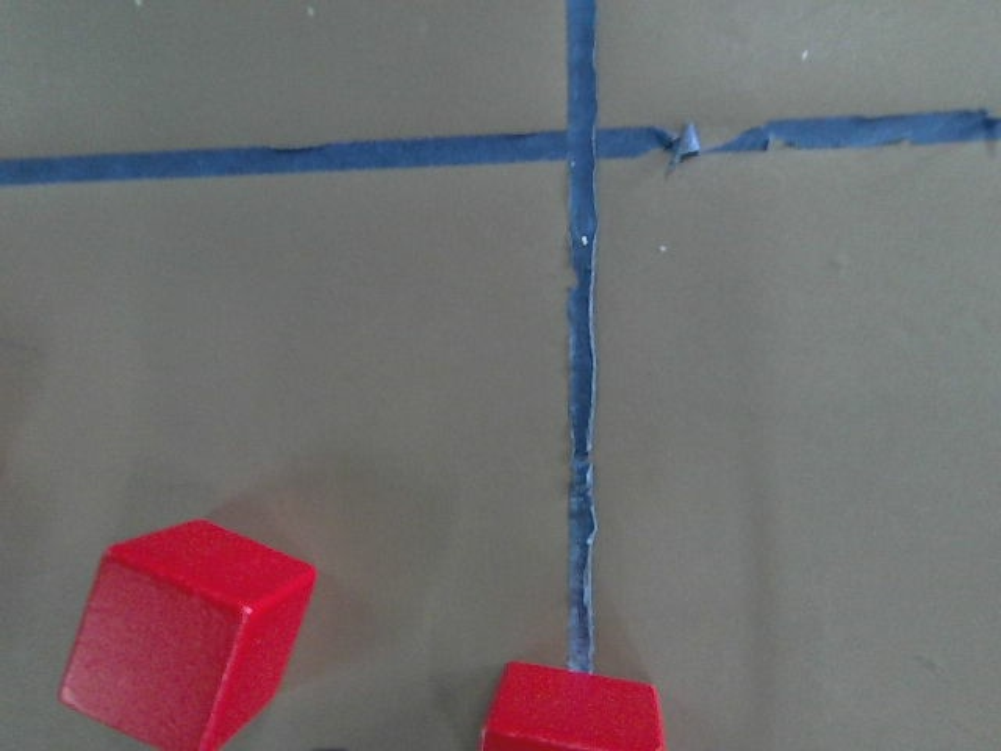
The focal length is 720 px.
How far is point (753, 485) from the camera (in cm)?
23.4
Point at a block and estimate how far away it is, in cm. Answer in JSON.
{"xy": [196, 609], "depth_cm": 20.3}
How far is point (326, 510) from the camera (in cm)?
25.3
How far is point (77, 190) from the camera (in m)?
0.268
